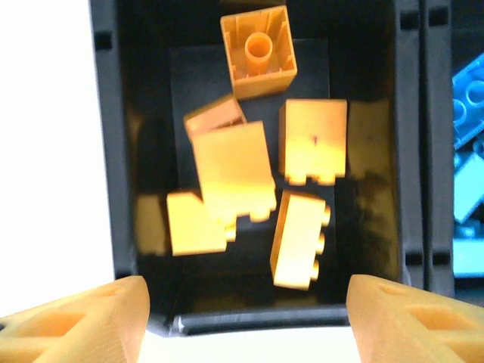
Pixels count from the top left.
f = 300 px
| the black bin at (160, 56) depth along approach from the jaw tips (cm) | 10.7 |
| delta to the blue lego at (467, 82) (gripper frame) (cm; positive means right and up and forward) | (+12.3, +5.0, +10.2) |
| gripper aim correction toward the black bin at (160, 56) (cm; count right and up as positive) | (-4.7, +6.3) |
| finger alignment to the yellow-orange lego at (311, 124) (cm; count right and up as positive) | (+3.4, +3.1) |
